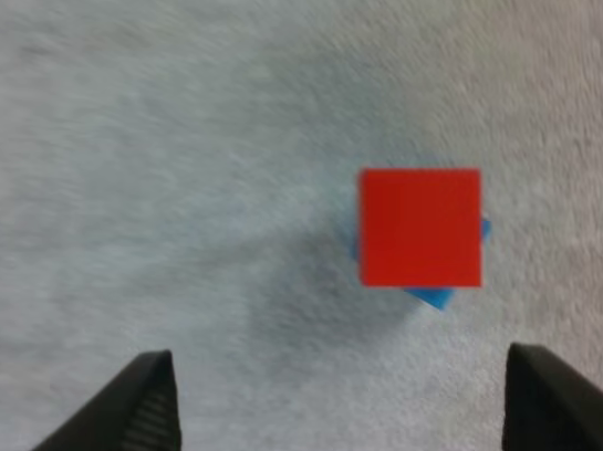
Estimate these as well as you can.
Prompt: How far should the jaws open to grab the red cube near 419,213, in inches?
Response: Around 1.5 in

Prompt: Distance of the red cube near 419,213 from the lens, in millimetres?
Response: Around 218 mm

